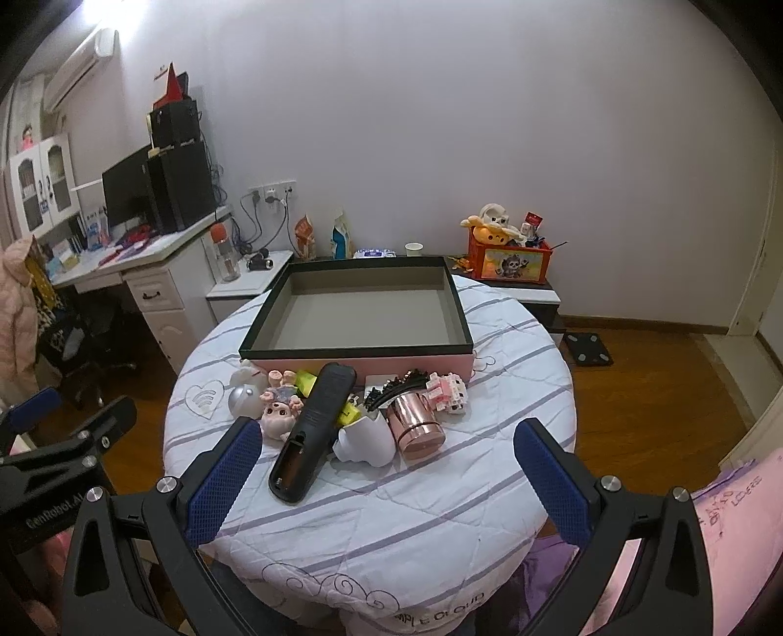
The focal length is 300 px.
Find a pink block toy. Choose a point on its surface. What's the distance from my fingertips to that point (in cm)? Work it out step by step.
Where the fingertips would meet: pixel (388, 418), depth ≈ 12.9 cm
Pink block toy: pixel (448, 389), depth ≈ 31.4 cm
Forward = object depth - fingertip depth = 31.4 - 12.9 = 18.5 cm
Right of the fingertips ≈ 6.5 cm
Down from the fingertips ≈ 2.1 cm
Straight-line distance = √(forward² + right² + down²) = √(18.5² + 6.5² + 2.1²) = 19.7 cm
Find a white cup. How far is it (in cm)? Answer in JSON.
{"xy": [365, 441], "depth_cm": 26.0}
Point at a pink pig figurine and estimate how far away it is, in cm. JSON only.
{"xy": [279, 416], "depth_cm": 29.9}
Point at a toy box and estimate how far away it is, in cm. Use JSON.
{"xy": [509, 260], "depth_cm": 110.7}
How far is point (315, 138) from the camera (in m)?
1.073
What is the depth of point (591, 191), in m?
1.074
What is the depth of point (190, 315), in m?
1.055
